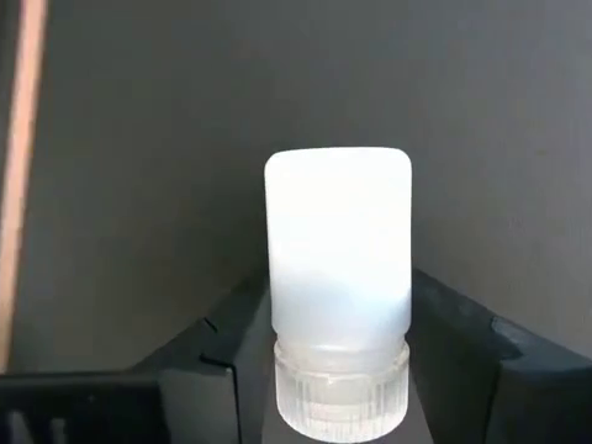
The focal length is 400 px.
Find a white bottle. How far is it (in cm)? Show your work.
Location: (338, 189)
Endpoints: (271, 295), (410, 295)
Size in pixels = 410 − 271 = 139 px
Actual size ≈ 3.0 cm
Distance from the camera = focal length × actual size ÷ size in pixels = 400 × 3.0 ÷ 139 = 8.6 cm
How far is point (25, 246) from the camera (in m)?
0.11
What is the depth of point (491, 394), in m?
0.06
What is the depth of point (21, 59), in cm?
11.1
